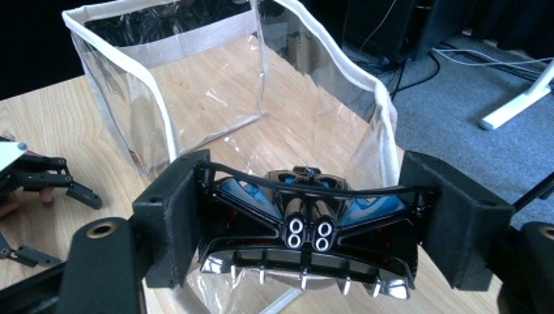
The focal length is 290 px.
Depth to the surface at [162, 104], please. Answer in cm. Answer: It's roughly 15.7 centimetres from the lens.
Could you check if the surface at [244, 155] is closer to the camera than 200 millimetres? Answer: Nope.
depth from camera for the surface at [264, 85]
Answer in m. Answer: It's roughly 0.406 metres from the lens.
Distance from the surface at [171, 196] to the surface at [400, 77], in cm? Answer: It's about 160.4 centimetres.
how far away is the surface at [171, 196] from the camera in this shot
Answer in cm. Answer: I'd say 7.1 centimetres.
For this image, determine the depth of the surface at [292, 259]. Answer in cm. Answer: It's 8.3 centimetres away.
